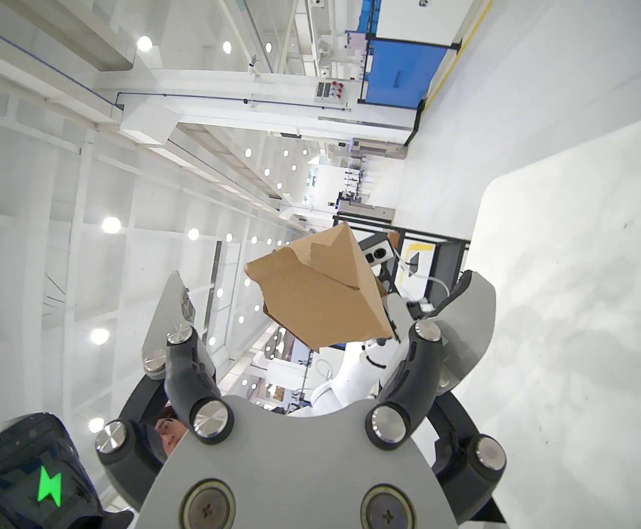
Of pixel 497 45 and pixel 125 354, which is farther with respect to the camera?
pixel 125 354

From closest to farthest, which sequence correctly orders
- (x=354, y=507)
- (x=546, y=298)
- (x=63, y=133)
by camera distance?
(x=354, y=507) < (x=546, y=298) < (x=63, y=133)

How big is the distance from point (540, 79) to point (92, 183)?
4.348 m

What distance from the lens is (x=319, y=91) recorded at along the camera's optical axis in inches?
129.32

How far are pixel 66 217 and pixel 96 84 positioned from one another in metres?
1.625

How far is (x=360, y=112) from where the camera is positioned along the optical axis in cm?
349.2

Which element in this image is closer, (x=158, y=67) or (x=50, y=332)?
(x=50, y=332)

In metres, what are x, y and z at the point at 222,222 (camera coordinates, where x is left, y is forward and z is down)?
(1.828, 5.112, -0.728)

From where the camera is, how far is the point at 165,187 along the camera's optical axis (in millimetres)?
3802

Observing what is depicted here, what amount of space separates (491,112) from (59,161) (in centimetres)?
426.6

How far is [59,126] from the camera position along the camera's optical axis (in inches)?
93.13

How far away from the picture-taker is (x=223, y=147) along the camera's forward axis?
433.8cm

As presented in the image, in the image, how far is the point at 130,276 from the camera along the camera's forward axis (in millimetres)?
3434

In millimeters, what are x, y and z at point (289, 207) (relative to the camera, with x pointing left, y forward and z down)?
(508, 6281, -1284)

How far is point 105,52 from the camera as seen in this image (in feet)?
7.813

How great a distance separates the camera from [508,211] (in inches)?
19.41

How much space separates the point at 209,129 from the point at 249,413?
4611 millimetres

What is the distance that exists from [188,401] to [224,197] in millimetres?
5438

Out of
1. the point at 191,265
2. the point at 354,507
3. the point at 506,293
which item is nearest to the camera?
the point at 354,507

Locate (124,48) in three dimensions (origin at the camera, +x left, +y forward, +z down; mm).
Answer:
(2015, 2457, -2316)

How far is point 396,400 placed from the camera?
0.065 m

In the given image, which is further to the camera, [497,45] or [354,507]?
[497,45]

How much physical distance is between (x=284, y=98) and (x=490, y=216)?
3.472 meters
